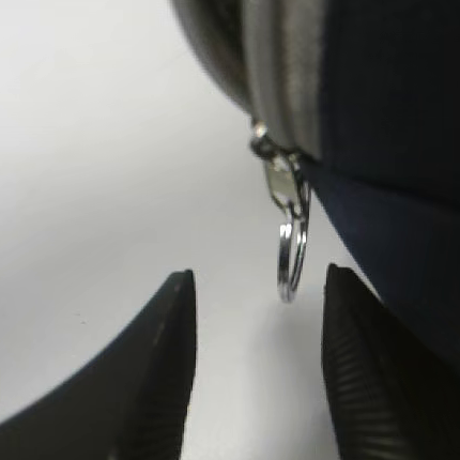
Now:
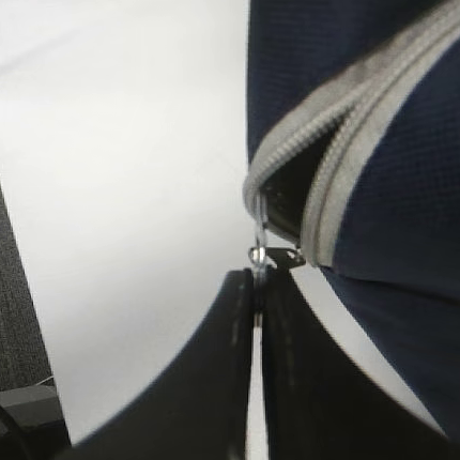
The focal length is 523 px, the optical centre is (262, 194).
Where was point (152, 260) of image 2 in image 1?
[88, 176]
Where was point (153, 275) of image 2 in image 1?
[88, 195]
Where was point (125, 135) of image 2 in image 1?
[74, 18]
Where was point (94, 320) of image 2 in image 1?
[4, 248]
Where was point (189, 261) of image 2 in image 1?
[137, 180]
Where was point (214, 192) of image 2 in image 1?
[179, 93]
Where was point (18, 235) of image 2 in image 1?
out of view
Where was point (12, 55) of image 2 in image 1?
out of view
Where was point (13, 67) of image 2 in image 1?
out of view
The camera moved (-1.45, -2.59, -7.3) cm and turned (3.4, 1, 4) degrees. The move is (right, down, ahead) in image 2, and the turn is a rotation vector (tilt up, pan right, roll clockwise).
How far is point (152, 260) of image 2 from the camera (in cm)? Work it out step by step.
Same point in image 1: (88, 176)
Lens distortion: small
Without the rotation = (88, 176) rotated by (-3.4, -1, -4) degrees = (78, 220)
Disparity in x = 78 - 152 = -74 px
Pixels from centre = 78 - 262 = -184 px
Depth = (focal length * move right - pixels from centre * move ahead) / disparity = (523 * (-1.45) - (-184) * (-7.3)) / (-74) = (-758.35 - 1343.2) / (-74) = -2101.55 / (-74) = 28.4 cm
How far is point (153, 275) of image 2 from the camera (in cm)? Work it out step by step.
Same point in image 1: (88, 195)
Lens distortion: small
Without the rotation = (88, 195) rotated by (-3.4, -1, -4) degrees = (79, 239)
Disparity in x = 79 - 153 = -74 px
Pixels from centre = 79 - 262 = -183 px
Depth = (focal length * move right - pixels from centre * move ahead) / disparity = (523 * (-1.45) - (-183) * (-7.3)) / (-74) = (-758.35 - 1335.9) / (-74) = -2094.25 / (-74) = 28.3 cm
